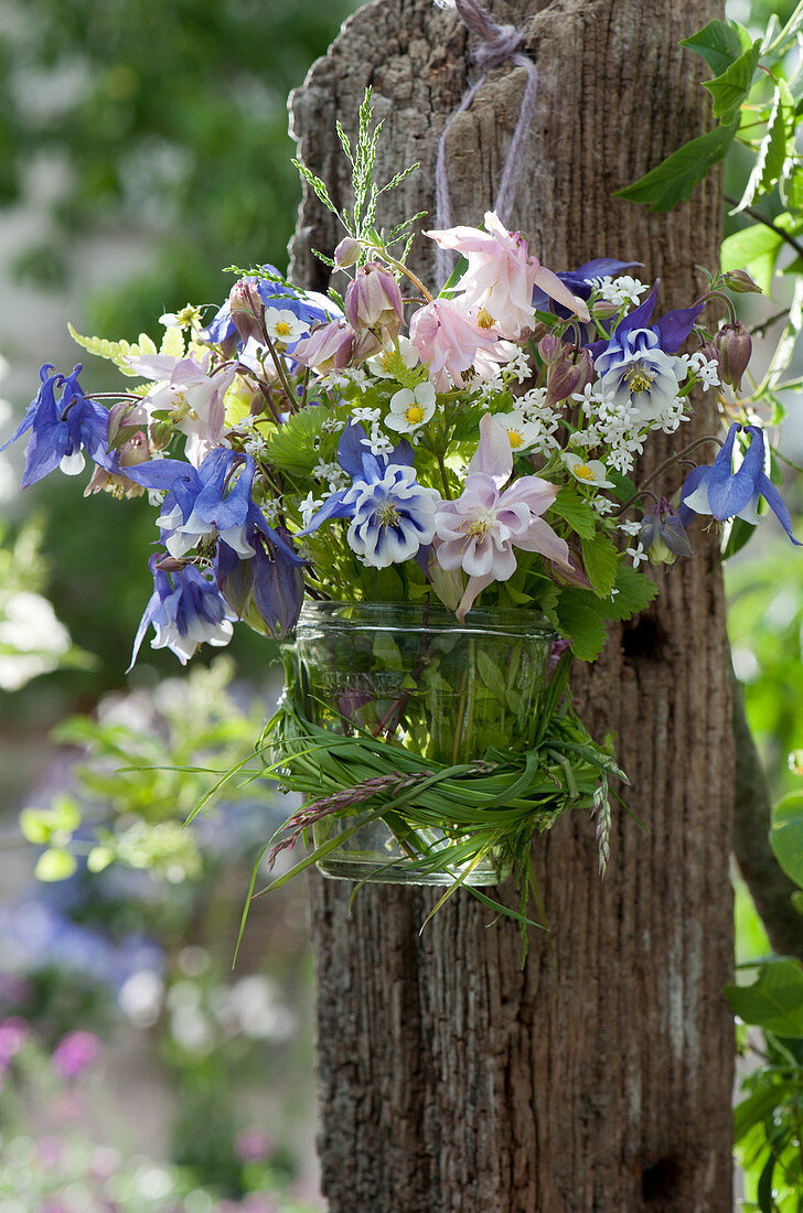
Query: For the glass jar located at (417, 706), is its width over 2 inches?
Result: Yes
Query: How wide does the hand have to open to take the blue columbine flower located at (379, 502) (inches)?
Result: ~2.0 inches
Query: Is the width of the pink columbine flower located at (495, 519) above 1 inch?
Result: Yes
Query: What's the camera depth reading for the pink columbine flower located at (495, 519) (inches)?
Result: ~20.9 inches
